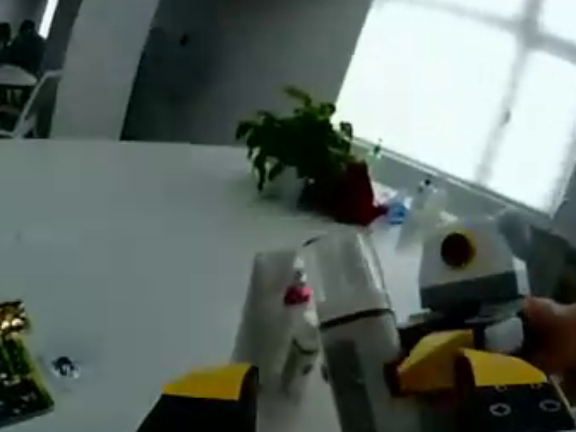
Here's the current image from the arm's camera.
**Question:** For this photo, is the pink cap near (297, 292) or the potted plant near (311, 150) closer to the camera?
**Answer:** pink cap

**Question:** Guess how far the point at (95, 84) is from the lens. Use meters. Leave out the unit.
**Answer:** 2.563

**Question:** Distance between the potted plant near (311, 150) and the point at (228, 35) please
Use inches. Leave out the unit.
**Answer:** 96.2

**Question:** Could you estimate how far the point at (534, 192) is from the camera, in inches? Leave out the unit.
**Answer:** 79.1

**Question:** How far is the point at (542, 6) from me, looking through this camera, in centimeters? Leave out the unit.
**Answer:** 172.1

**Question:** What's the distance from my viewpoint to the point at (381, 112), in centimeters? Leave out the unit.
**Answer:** 247.2

